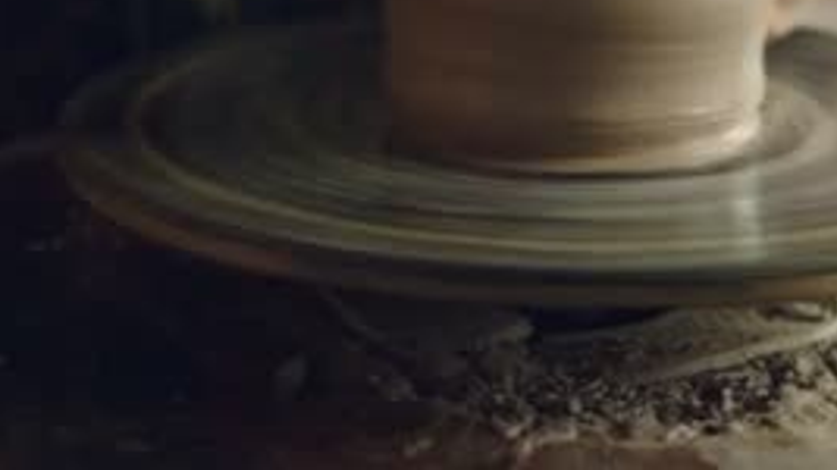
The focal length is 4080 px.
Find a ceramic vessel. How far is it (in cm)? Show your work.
Location: (572, 54)
Edges: (387, 48), (763, 64)
Size in pixels = sqrt((763 - 387)^2 + (64 - 48)^2) = 376 px
True size ≈ 11.5 cm
Distance from the camera = focal length * true size / size in pixels = 4080 * 11.5 / 376 = 124.8 cm
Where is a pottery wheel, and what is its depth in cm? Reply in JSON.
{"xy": [572, 242], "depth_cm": 118.8}
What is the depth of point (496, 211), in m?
1.21
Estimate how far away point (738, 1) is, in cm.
125.6
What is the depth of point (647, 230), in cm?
120.3
